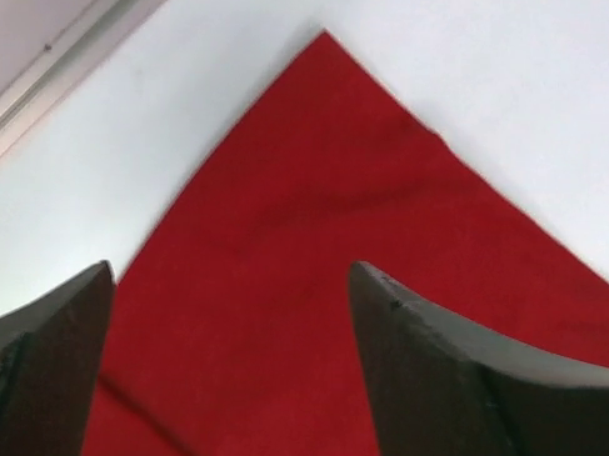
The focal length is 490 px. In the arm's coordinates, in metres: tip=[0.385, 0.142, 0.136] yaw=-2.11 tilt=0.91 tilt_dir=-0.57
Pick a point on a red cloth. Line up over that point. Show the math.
Red cloth: pixel (231, 345)
Going straight down, the gripper lands at: (225, 254)
Offset right in the picture ≈ 0.002 m
Offset up in the picture ≈ -0.050 m
Picture right, in the arm's axes = (cos(yaw), sin(yaw)) = (cos(-2.11), sin(-2.11)) = (-0.513, -0.858)
Picture up, in the arm's axes = (-sin(yaw), cos(yaw)) = (0.858, -0.513)
Move = offset right × picture right + offset up × picture up = 0.002 × (-0.513, -0.858) + (-0.050) × (0.858, -0.513) = (-0.044, 0.024) m
Goal = tip + move = (0.385, 0.142) + (-0.044, 0.024) = (0.341, 0.166) m
Length of the move = √((-0.044)² + 0.024²) = 0.050 m
Lined up before the move (within 0.02 m)? 0.050 ≥ 0.02, so no
